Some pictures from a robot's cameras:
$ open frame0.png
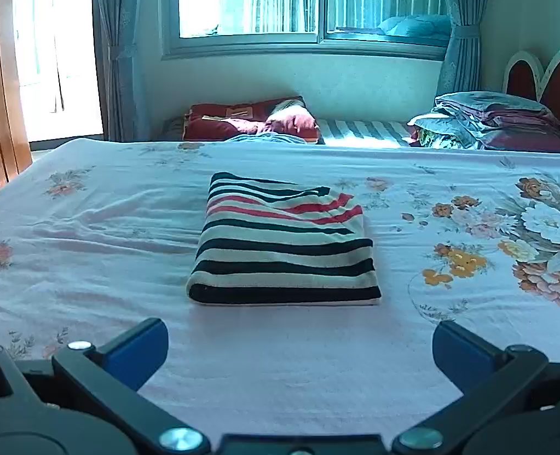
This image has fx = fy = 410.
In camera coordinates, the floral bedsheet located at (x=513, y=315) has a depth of 1.4 ft.
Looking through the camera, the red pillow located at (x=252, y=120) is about 6.3 ft away.
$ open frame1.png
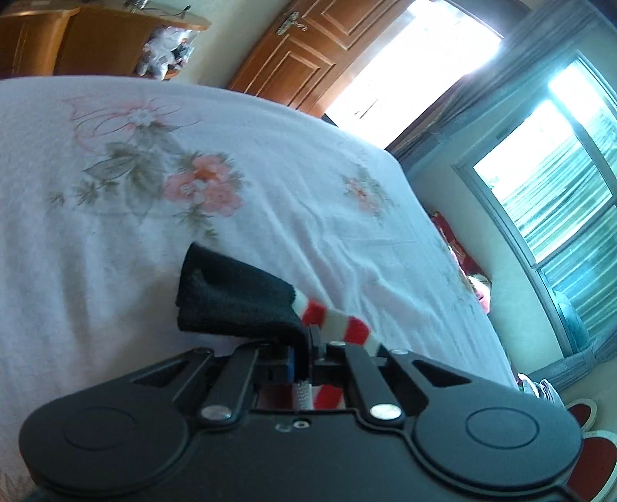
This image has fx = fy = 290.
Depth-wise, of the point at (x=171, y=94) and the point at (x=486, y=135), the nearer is the point at (x=171, y=94).
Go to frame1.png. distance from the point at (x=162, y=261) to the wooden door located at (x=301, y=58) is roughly 6.7 ft
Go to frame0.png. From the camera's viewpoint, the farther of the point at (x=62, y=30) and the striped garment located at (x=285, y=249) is the point at (x=62, y=30).
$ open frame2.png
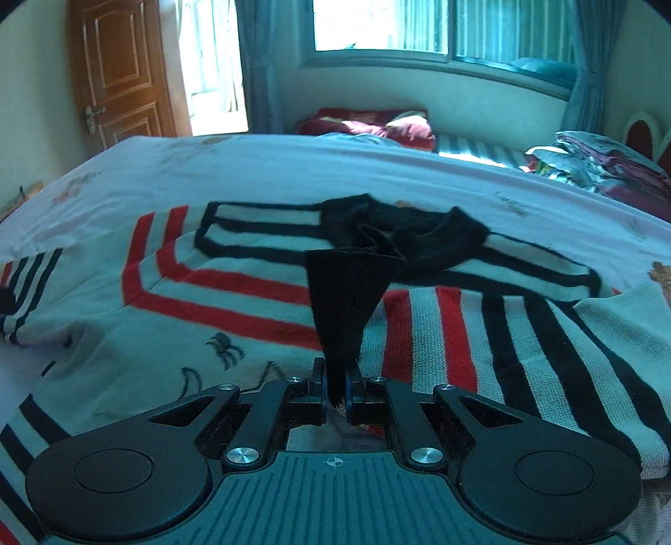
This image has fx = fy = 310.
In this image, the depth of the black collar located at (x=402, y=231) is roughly 0.8 ft.
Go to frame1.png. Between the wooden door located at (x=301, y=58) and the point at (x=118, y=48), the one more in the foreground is the point at (x=118, y=48).
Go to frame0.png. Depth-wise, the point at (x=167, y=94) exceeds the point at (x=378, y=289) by 5.5 ft.
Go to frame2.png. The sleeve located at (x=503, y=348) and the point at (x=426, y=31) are 6.3 ft apart.
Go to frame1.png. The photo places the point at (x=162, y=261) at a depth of 0.5 ft.
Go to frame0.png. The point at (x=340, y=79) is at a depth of 7.0 ft.
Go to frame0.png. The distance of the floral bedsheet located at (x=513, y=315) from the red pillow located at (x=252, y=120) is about 5.5 ft.
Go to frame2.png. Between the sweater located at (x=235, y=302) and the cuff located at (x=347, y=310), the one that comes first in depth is the cuff.
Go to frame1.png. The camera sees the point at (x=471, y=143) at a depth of 4.9 ft.
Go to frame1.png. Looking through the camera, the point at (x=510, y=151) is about 4.8 ft away.
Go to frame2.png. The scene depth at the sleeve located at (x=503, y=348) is 0.6 ft.
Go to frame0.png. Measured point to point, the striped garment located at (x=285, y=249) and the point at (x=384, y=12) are 6.9 ft apart.
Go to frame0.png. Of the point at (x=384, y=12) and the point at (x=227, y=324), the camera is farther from the point at (x=384, y=12).
